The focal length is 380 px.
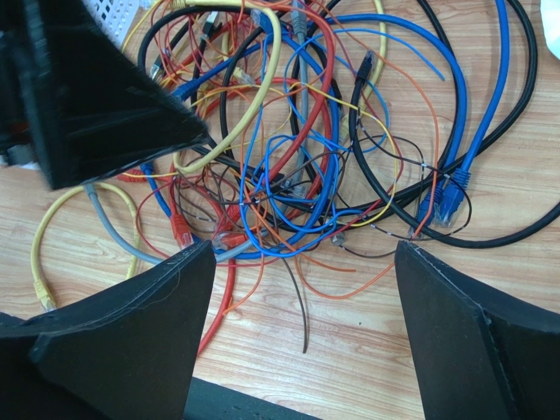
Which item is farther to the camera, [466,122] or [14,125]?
[466,122]

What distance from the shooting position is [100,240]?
392mm

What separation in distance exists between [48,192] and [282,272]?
29.8 cm

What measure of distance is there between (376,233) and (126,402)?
0.243 m

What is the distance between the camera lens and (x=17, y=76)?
152mm

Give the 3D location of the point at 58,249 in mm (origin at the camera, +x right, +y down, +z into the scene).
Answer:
(-231, 42, 407)

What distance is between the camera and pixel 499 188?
0.274 meters

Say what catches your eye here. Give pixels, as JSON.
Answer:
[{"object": "wires", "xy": [322, 188]}]

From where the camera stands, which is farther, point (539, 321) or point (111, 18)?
point (111, 18)

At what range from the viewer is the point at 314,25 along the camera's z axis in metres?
0.370

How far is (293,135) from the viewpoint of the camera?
0.347 metres

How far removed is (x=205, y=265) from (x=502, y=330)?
10.0 centimetres

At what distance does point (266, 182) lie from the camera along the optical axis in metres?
0.300

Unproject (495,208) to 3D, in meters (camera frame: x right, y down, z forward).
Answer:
(0.162, -0.001, 0.271)

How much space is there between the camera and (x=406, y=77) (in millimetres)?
329

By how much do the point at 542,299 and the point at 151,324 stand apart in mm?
260

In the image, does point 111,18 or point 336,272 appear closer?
point 336,272

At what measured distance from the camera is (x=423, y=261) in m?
0.112
